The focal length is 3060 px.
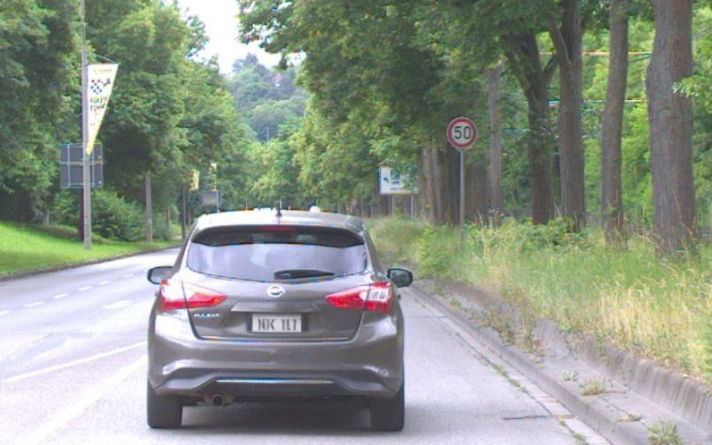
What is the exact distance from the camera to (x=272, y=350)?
1979cm

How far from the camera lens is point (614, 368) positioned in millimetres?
26359

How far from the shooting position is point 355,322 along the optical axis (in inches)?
785

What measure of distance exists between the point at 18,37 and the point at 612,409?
4872 centimetres

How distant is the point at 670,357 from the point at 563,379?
3932 millimetres

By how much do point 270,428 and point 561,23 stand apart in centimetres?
3150

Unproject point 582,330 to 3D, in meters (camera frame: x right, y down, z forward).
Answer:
(2.29, 1.08, 30.94)

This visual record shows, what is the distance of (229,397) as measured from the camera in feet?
65.1

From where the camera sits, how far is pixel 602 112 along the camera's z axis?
54.6 m

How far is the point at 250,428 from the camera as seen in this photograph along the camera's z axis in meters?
21.5

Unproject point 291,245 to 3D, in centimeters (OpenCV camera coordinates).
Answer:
(-43, 15, 2029)

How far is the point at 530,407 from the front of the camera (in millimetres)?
24564

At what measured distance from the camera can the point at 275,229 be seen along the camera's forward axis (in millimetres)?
20208

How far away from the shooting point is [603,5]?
179 feet

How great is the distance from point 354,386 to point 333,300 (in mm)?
577

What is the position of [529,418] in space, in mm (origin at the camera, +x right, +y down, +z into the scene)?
(1327, 1487, 23329)
